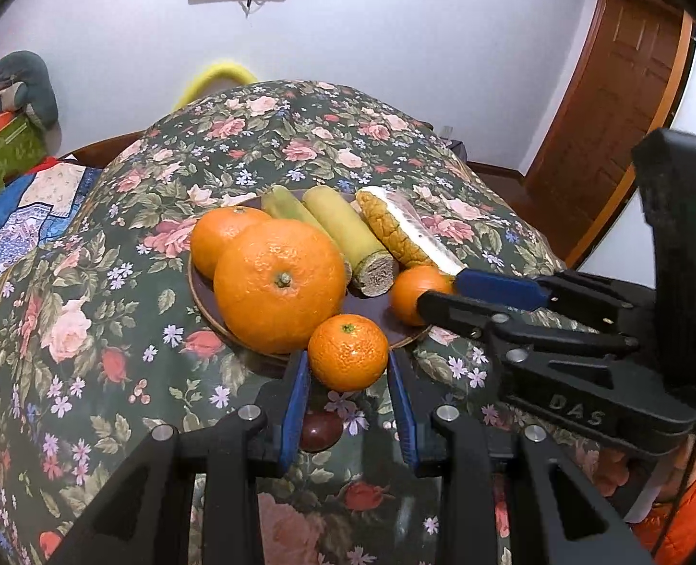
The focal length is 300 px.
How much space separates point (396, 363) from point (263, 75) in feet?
4.574

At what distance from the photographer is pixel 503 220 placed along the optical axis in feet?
1.102

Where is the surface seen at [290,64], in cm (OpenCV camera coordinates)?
(-26.1, -97.3, 104.0)

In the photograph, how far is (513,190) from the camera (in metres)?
1.888

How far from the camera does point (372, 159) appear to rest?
399 millimetres

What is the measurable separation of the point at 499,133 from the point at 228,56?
5.715 feet

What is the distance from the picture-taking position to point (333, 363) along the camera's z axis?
0.108 m

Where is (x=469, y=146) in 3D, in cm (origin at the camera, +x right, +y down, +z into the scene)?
(81.0, -91.5, 170.8)

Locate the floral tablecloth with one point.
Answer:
(85, 309)

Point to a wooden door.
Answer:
(609, 107)

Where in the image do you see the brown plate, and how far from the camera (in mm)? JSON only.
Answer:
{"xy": [205, 303], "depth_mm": 164}

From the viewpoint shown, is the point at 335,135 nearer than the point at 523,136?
Yes

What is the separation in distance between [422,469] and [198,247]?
6.58 inches

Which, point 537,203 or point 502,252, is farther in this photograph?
point 537,203

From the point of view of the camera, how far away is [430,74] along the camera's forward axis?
1.238 meters

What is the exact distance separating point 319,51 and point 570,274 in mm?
1383

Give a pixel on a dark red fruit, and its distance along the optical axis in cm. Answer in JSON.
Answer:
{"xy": [319, 430], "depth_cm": 13.1}

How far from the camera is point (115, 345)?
0.136 meters

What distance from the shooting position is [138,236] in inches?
7.88

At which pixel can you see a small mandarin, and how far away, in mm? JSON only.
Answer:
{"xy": [348, 351], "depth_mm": 108}

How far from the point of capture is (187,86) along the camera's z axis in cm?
93.9

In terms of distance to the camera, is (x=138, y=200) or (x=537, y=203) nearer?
(x=138, y=200)
